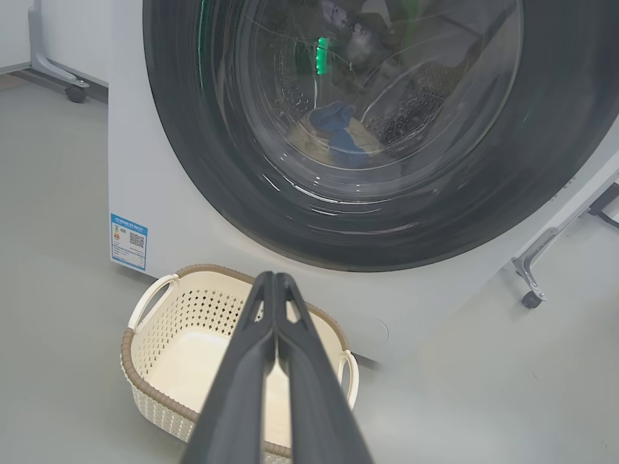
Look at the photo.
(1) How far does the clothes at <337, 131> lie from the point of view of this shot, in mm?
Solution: roughly 372 mm
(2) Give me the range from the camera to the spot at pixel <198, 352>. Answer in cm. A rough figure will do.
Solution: roughly 50 cm
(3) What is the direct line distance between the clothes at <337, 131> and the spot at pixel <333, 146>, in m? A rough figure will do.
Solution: roughly 0.02 m
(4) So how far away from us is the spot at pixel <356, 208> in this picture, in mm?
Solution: roughly 429 mm
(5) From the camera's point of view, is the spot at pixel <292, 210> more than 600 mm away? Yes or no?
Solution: no
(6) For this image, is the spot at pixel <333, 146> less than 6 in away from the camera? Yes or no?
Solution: no
